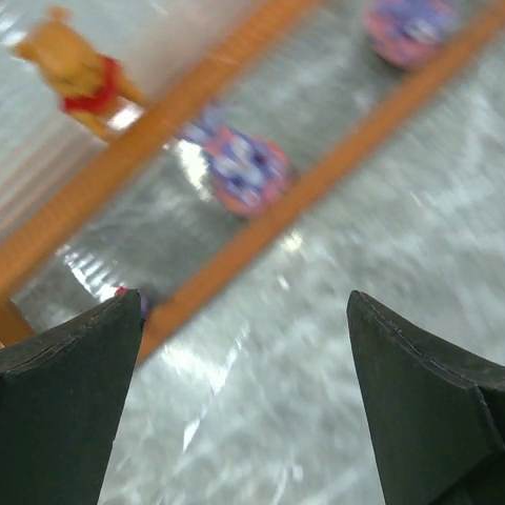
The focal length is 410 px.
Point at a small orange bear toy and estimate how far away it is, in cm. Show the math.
Position in the image: (89, 81)
Edge pixels: (58, 94), (100, 54)
Span in pixels = √((100 − 58)² + (94 − 54)²) = 58 px
Physical span ≈ 2.3 cm
Depth = focal length × physical span ÷ span in pixels = 410 × 2.3 ÷ 58 = 16.3 cm
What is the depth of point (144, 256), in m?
0.345
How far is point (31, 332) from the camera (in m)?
0.339
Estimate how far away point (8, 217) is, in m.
0.369
